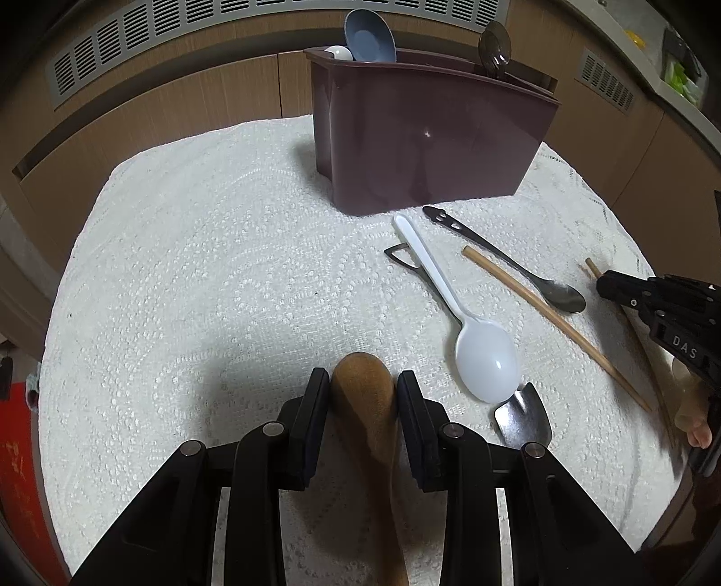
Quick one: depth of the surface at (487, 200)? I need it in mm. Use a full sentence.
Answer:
The distance between the lens and the surface at (487, 200) is 206 mm.
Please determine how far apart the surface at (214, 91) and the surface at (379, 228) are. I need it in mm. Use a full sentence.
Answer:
distance from the surface at (214, 91) to the surface at (379, 228) is roughly 264 mm
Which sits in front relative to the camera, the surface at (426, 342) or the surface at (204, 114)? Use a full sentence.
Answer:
The nearer to the camera, of the surface at (426, 342) and the surface at (204, 114), is the surface at (426, 342).
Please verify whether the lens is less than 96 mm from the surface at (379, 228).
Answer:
No
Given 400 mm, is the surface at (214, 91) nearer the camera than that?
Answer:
Yes
